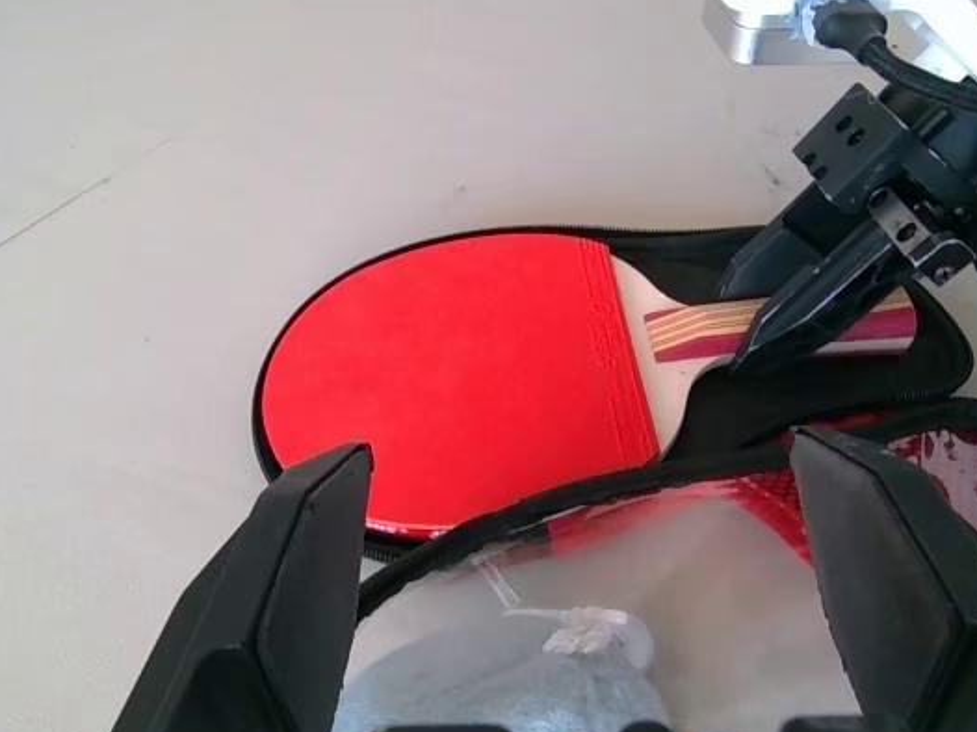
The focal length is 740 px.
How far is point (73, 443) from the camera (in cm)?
30.7
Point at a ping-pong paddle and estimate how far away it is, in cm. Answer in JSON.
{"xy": [509, 366], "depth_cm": 29.1}
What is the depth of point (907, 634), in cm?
8.3
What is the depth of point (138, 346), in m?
0.344
